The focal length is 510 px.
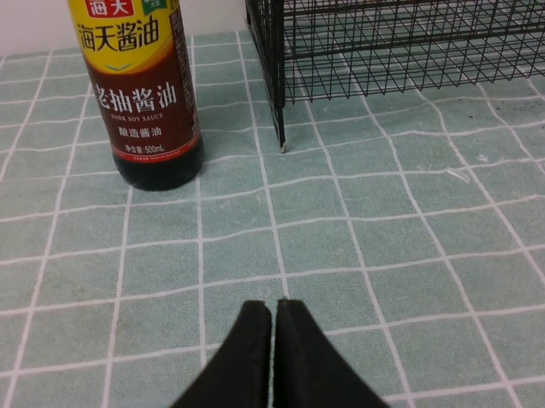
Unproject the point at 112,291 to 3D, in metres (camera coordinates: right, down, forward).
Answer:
(-0.088, 0.048, 0.281)

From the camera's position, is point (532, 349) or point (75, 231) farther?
point (75, 231)

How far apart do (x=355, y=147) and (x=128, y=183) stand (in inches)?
6.50

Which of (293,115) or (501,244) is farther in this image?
(293,115)

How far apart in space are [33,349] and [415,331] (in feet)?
0.628

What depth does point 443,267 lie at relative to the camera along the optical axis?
0.291 m

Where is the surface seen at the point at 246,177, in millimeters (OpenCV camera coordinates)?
(-18, -18, 354)

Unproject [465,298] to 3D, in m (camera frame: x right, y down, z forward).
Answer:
(0.102, 0.051, 0.274)

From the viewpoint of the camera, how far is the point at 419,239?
30.7 cm

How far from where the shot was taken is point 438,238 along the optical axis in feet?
1.010

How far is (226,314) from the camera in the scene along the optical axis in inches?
10.54

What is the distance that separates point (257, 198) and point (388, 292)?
0.107m

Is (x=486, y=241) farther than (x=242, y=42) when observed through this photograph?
No

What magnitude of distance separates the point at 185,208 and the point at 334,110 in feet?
0.517

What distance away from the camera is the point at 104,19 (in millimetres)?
265

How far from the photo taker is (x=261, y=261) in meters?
0.295

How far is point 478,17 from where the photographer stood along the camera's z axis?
0.526 meters

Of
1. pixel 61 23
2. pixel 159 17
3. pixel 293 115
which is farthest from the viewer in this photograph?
pixel 61 23

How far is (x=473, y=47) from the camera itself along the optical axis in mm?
503

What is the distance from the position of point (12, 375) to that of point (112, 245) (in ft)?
0.296

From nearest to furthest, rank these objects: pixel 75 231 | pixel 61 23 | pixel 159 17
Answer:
pixel 159 17 < pixel 75 231 < pixel 61 23

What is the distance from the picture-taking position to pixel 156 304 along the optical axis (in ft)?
0.898

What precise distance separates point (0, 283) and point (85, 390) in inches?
3.69
